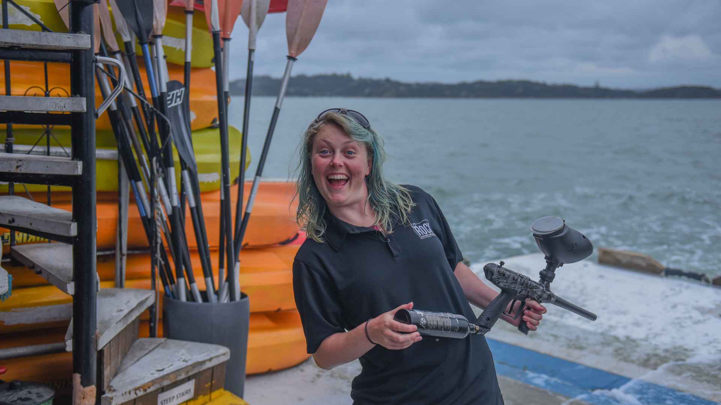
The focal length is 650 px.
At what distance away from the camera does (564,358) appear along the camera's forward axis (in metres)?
3.78

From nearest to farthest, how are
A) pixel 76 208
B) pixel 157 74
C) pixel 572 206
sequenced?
1. pixel 76 208
2. pixel 157 74
3. pixel 572 206

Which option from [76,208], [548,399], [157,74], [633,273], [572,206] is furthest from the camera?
[572,206]

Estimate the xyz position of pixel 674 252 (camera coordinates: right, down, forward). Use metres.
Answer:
(6.13, 0.97, 12.73)

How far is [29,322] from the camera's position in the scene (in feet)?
8.63

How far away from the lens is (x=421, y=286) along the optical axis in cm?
148

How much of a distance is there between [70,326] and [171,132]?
917 mm

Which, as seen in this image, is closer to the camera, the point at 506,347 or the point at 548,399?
the point at 548,399

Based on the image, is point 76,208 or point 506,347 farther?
point 506,347

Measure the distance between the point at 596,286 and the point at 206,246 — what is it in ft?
11.7

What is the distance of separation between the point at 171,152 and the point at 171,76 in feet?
2.19

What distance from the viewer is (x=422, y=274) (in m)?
1.48

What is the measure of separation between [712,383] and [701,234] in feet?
40.3

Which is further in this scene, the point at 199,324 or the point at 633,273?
the point at 633,273

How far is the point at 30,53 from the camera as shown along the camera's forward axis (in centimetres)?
183

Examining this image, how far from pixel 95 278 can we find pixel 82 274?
0.09m

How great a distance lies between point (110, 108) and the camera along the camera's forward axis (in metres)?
2.64

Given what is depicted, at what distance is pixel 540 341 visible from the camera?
406 cm

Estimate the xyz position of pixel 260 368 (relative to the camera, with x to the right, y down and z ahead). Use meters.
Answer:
(-0.50, 0.83, 3.26)

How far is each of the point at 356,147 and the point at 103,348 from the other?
1270mm

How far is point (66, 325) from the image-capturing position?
2.76 meters

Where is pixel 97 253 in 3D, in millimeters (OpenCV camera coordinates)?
(-1208, 233, 2992)

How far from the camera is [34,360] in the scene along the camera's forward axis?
2.63 meters
